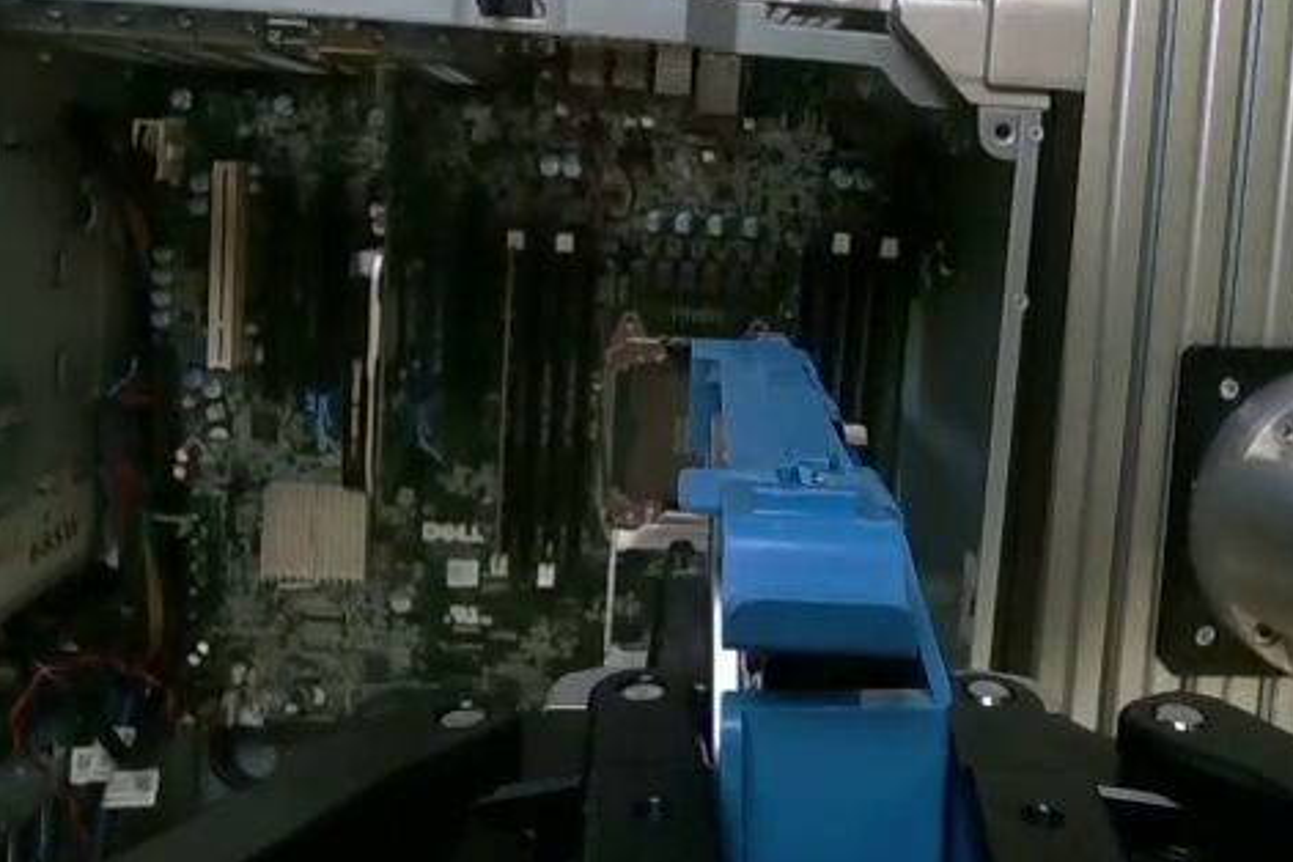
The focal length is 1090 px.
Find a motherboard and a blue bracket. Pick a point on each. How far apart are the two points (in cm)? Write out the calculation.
Motherboard: at (432, 284), depth ≈ 46.0 cm
Blue bracket: at (835, 772), depth ≈ 10.7 cm
Offset across the image ≈ 13.3 cm
Depth offset = 46.0 - 10.7 = 35.3 cm
Straight-line distance = √(offset across the image² + depth offset²) = √(13.3² + 35.3²) = 37.7 cm
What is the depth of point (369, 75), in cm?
45.5
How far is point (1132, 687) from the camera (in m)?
0.529
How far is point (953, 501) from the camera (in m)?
0.402
